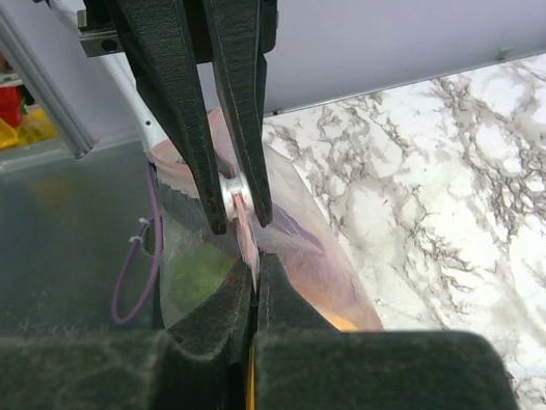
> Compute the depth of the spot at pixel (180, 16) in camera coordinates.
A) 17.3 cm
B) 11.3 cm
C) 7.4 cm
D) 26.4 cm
B) 11.3 cm
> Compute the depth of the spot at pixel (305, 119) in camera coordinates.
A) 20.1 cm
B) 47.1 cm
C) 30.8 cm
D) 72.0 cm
D) 72.0 cm
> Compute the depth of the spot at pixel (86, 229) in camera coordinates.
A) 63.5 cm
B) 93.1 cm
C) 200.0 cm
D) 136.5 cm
A) 63.5 cm
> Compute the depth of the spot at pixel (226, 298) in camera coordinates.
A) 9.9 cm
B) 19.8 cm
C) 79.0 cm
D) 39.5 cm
A) 9.9 cm
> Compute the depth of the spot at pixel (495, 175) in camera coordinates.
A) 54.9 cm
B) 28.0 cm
A) 54.9 cm
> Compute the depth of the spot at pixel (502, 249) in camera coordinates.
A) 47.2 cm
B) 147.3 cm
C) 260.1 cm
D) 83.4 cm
A) 47.2 cm
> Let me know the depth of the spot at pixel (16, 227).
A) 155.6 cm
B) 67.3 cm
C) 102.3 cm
B) 67.3 cm
